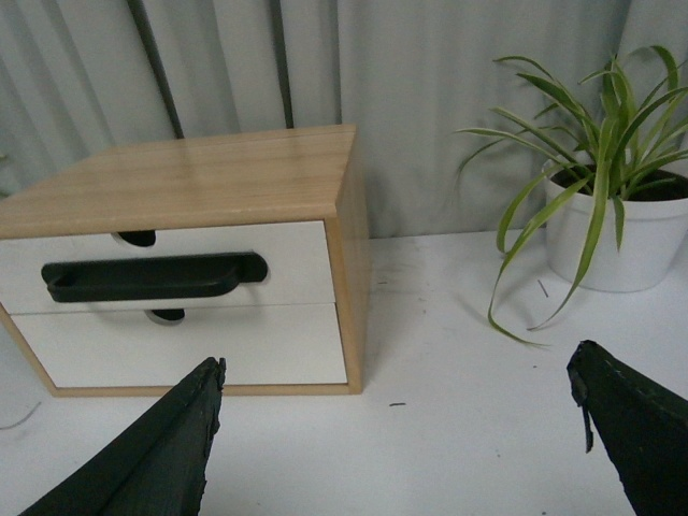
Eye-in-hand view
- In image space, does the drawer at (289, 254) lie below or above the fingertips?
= above
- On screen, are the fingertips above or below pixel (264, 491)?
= above
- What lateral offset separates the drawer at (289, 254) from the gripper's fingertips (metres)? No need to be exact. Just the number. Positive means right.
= -0.05
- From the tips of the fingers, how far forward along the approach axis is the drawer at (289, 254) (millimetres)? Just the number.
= 227
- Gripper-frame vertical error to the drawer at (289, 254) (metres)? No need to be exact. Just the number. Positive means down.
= 0.10
